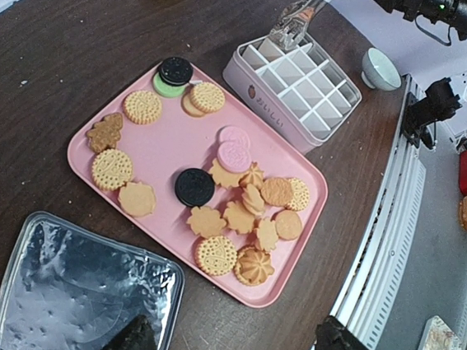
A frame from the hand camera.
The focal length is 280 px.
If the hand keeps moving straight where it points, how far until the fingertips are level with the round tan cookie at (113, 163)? 20.9 centimeters
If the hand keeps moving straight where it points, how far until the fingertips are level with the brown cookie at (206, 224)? 19.7 centimeters
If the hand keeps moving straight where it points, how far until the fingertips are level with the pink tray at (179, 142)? 26.6 centimeters
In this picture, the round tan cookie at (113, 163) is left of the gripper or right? left
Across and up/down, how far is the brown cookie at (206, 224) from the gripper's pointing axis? 3.3 centimeters left; 7.5 centimeters down
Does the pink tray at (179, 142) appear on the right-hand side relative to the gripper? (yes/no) no
